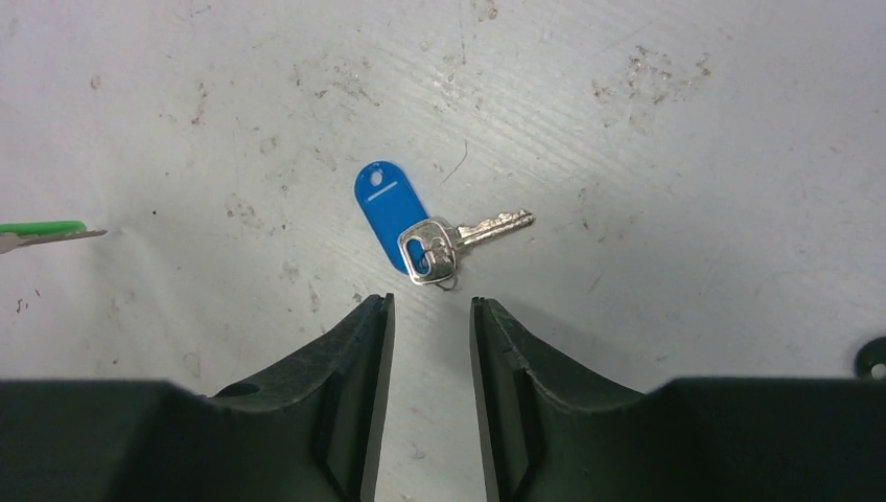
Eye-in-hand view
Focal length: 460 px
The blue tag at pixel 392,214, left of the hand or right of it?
left

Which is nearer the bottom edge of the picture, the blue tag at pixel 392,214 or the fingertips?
the fingertips

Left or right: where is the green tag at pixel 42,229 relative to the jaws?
left

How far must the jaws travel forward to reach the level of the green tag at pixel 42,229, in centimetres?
5.7

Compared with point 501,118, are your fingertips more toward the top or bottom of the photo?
bottom

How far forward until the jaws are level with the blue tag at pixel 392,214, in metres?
0.047

